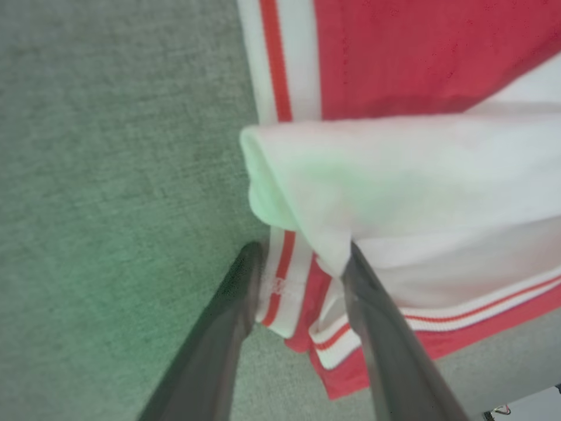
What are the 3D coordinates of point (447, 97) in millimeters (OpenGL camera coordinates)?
(44, 30, -73)

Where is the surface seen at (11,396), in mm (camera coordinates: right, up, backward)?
(-92, -63, -96)

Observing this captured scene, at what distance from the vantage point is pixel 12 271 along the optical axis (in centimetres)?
7.7

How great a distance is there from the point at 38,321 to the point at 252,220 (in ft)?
0.229

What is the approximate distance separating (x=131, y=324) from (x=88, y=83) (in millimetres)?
68

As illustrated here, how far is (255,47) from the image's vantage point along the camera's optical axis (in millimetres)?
64

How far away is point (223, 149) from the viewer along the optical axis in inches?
2.84

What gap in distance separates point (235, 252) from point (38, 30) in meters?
0.064

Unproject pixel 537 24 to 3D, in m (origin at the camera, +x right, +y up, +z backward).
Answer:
(0.066, 0.049, -0.067)

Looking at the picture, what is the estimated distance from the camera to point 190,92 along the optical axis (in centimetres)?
6.6

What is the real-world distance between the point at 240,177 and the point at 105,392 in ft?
0.308

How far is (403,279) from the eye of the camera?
9.5cm

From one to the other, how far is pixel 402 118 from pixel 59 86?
78 millimetres

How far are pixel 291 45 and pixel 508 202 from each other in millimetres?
82

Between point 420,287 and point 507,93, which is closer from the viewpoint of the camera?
point 507,93

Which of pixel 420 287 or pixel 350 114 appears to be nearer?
pixel 350 114

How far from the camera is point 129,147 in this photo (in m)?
0.069

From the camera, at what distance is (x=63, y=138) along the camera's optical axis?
6.7 centimetres

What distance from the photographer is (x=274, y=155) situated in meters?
0.071

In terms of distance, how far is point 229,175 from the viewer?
7.5cm
